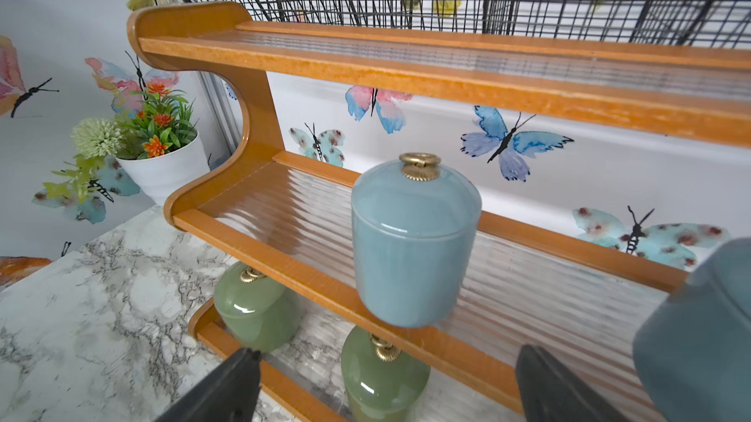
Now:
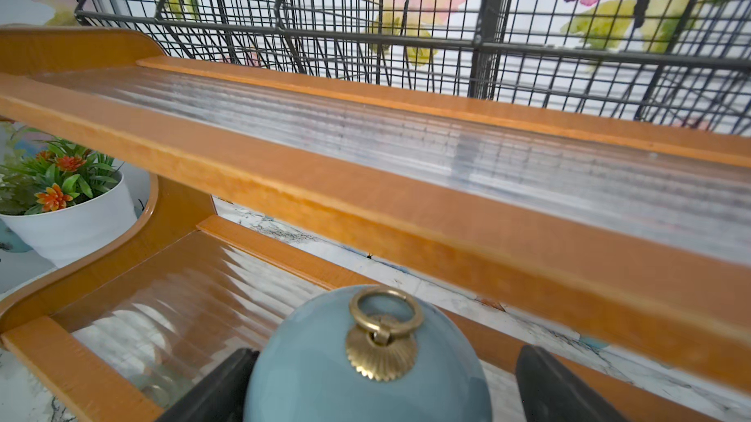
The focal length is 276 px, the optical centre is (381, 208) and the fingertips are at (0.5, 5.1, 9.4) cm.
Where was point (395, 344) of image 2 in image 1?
[427, 168]
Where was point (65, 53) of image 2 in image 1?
[199, 22]
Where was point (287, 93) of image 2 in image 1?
[355, 41]
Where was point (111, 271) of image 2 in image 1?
[224, 185]
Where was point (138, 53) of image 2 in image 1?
[236, 19]
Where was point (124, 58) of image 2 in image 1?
[229, 23]
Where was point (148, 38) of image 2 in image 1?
[241, 7]
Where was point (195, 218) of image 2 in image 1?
[271, 152]
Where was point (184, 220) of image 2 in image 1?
[265, 152]
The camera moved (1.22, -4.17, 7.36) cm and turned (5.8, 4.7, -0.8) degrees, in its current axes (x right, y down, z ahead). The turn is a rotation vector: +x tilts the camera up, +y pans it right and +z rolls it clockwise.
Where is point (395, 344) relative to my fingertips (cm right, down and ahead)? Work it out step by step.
In image 1: (427, 168)
Lens distortion: small, but non-square pixels can throw off triangulation
Estimated depth ≈ 7.5 cm
Right of the camera ≈ 0.4 cm
Down from the camera ≈ 3.5 cm
From the fingertips = (right, down, depth) − fingertips = (0.4, 3.5, 7.5) − (0.5, 5.1, 9.4) = (-0.1, -1.6, -1.9) cm
Would the fingertips close on that exact spot? no
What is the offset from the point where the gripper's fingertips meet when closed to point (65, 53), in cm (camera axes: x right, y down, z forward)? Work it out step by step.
In image 1: (199, 22)
Lens distortion: small
Without the rotation = (199, 22) rotated by (-5.8, -4.7, 0.8) degrees = (180, 48)
Shift in x = 180 − 65 = 115 px
Pixels from centre = 180 − 381 = -201 px
Depth = (focal length × move right − pixels from centre × move ahead) ÷ shift = (276 × 1.22 − (-201) × 7.36) ÷ 115 = (336.72 − (-1479.36)) ÷ 115 = 1816.08 ÷ 115 = 15.8 cm
Right of the camera ≈ -18.2 cm
Down from the camera ≈ -8.3 cm
From the fingertips = (right, down, depth) − fingertips = (-18.2, -8.3, 15.8) − (0.5, 5.1, 9.4) = (-18.7, -13.4, 6.4) cm
Would the fingertips close on that exact spot? no
